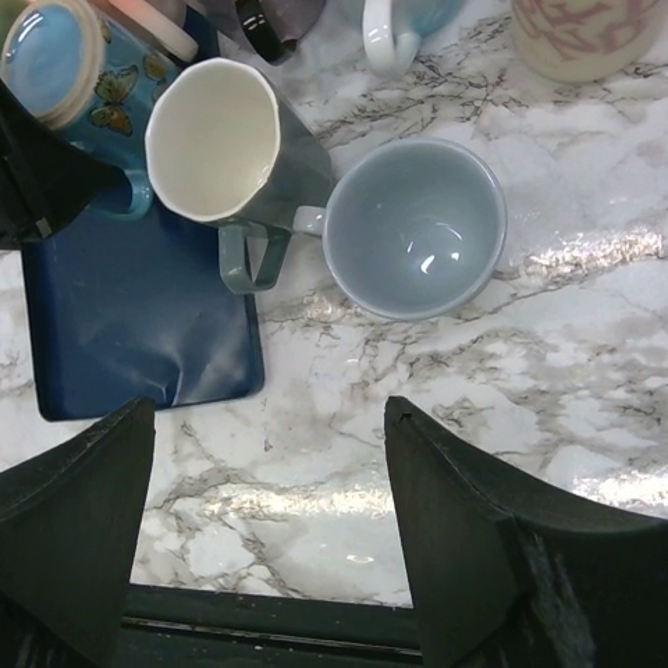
Which way does the blue butterfly mug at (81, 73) travel if it's shoved outward, away from the photo's middle, right or left?
left
If the gripper must move toward the blue butterfly mug, should it shift right or left in the camera image?
left
